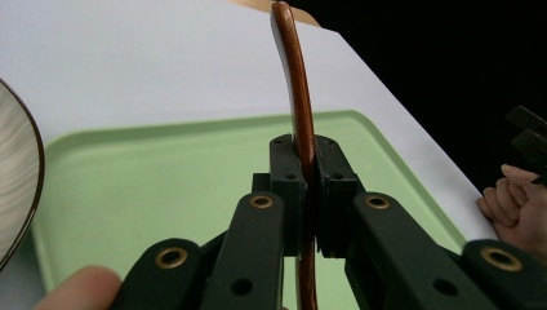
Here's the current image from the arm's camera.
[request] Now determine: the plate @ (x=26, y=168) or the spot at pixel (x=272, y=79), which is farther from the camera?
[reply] the spot at pixel (x=272, y=79)
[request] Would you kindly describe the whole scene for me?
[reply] A black gripper is holding a slender, glossy brown item above a light green tray on a white surface. Part of a round, pale dish with a dark rim shows at the left edge, and a hand is visible at the right. The background at the upper right is very dark.
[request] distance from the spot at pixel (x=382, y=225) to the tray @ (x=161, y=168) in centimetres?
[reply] approx. 16.3 cm
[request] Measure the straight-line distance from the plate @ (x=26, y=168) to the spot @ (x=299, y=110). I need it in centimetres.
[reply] approx. 13.0 cm
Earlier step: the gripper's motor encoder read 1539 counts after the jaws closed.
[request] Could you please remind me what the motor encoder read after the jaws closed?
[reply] 1539 counts
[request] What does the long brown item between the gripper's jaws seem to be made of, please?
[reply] Wood, it seems
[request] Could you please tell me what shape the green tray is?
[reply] Rectangular with rounded corners
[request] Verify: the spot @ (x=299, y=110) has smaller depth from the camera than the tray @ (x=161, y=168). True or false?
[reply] true
